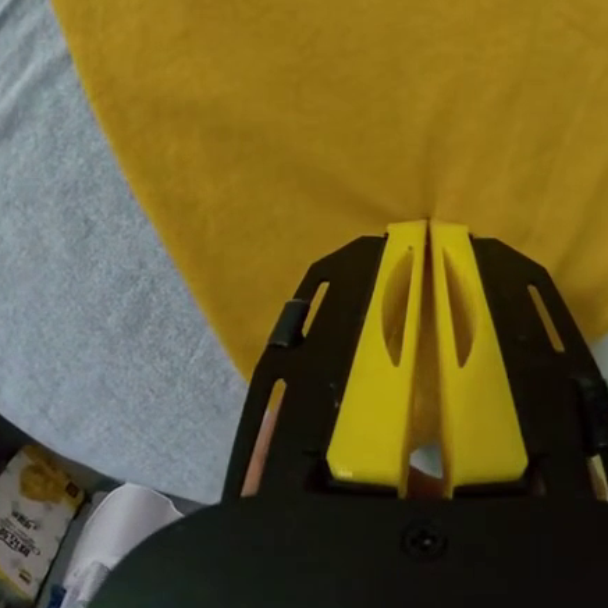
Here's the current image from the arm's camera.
1. Check whether the distance from the camera to point column 199, row 36 exceeds 6.5 centimetres. (Y/N)
Y
2. How far away does point column 203, row 202 sit from the point where this was shot? A rough figure will do. Spell it out.
Nineteen centimetres
3. What distance is point column 305, row 245 from the camera at? A rough figure will do. Spell it out.
Nineteen centimetres
4. How far do you reckon point column 484, row 96 is from point column 203, row 202? A rough figure will do. Spell it out.
Fifteen centimetres
5. Would you say point column 130, row 423 is behind point column 484, row 96, depth-wise, from the camera's view? (Y/N)
Y
6. How far off is point column 208, row 64 from whoever took this picture? A rough figure will do. Spell it out.
Sixteen centimetres
